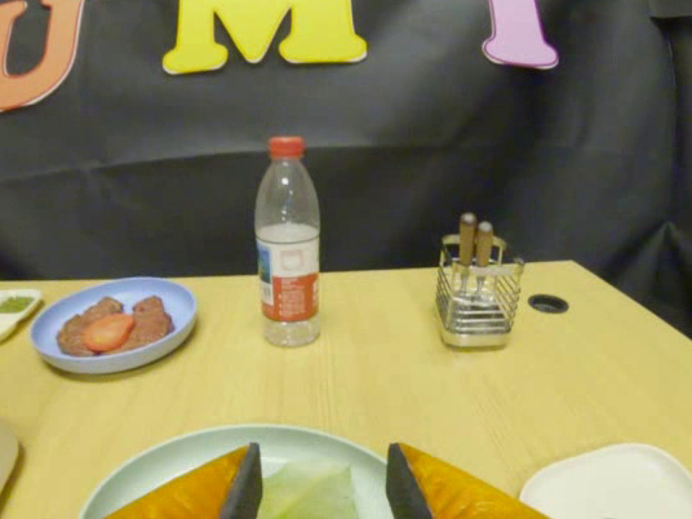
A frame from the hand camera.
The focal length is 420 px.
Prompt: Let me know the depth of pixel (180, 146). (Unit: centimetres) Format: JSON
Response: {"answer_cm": 65.8}

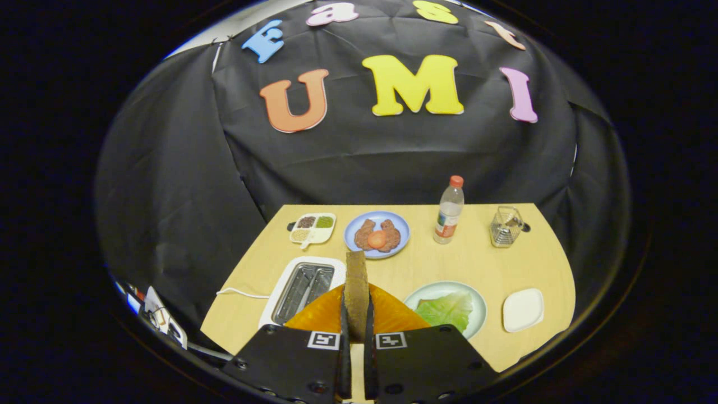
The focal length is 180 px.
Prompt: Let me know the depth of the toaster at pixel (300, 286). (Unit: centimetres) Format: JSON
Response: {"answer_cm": 28.2}

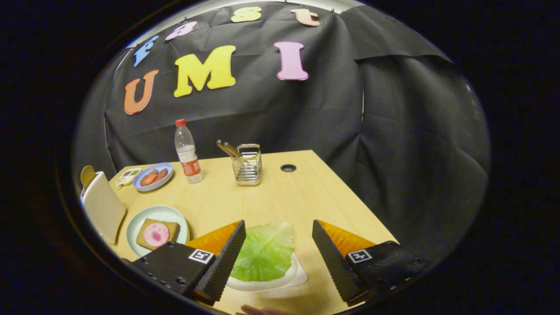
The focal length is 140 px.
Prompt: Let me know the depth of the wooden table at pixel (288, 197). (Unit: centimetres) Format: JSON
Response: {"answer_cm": 35.9}

